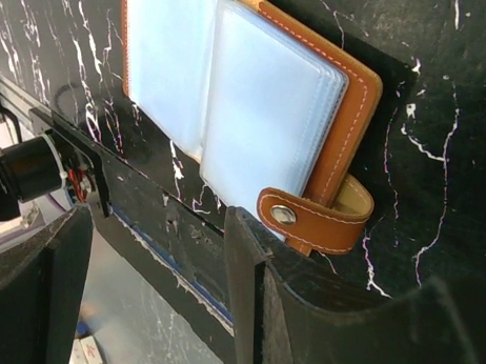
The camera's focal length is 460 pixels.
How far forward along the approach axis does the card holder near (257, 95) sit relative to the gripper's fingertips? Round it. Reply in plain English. Along the tool axis, the card holder near (257, 95) sits beyond the tool tip by 5 centimetres.
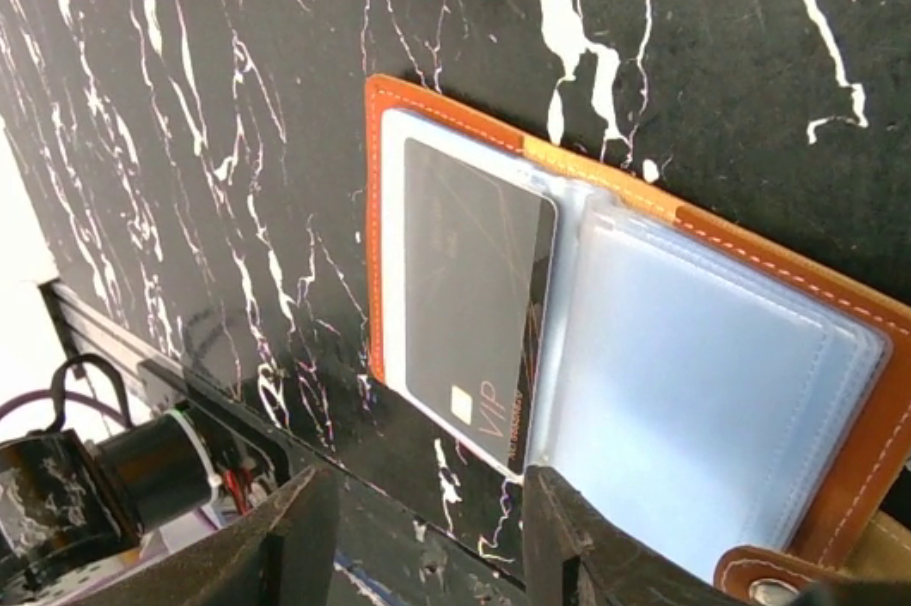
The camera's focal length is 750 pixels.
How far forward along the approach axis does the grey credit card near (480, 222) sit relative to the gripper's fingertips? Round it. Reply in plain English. Along the tool axis, the grey credit card near (480, 222) sits beyond the tool tip by 7 centimetres.
